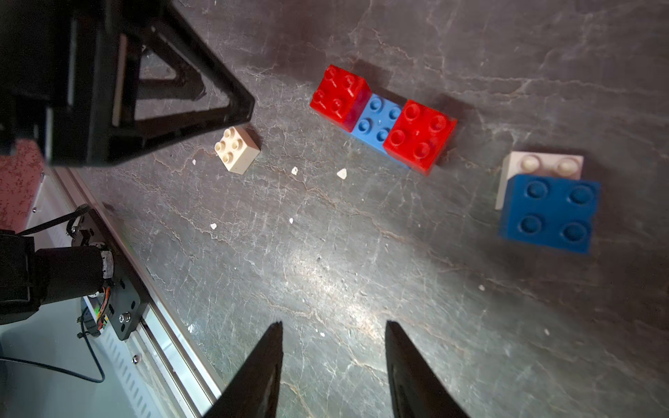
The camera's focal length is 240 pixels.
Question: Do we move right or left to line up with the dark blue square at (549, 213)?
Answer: Right

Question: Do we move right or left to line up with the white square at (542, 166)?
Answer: Right

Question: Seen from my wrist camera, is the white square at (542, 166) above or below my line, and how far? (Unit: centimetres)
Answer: 4.7 cm up

